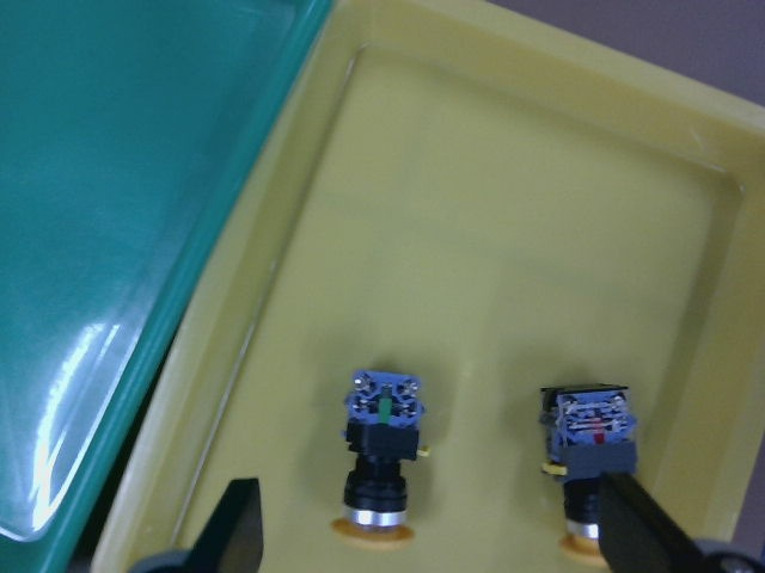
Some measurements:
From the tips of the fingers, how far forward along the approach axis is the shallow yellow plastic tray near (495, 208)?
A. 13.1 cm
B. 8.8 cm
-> A.
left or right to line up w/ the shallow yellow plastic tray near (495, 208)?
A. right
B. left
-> A.
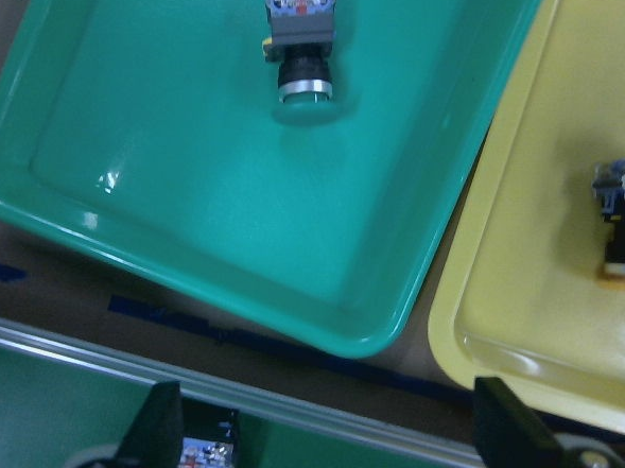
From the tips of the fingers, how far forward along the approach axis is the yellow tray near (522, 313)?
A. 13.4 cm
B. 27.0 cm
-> A.
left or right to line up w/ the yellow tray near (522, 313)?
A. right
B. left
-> A.
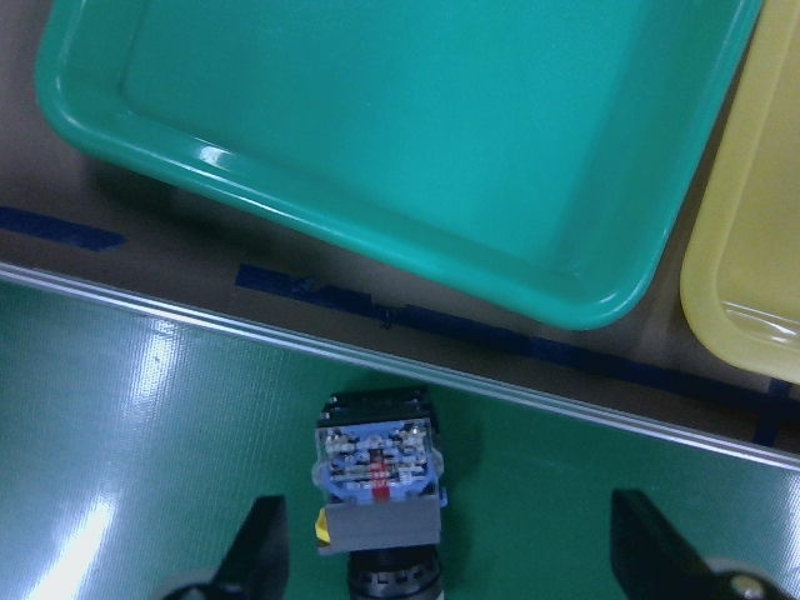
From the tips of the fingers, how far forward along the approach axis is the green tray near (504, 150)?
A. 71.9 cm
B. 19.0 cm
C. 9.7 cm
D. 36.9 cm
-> C.
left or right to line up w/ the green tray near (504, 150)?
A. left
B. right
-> B.
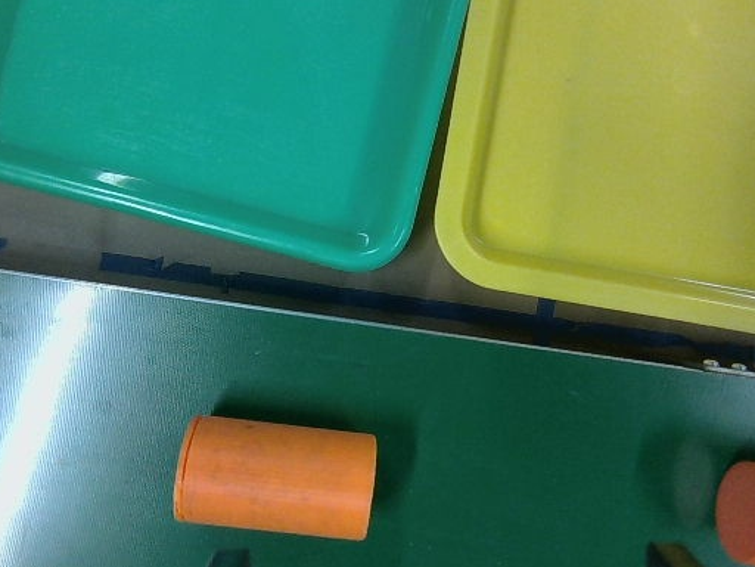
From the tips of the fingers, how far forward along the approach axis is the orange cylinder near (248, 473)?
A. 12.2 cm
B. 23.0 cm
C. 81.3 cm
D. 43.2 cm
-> A.
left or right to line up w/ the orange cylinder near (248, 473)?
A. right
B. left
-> B.
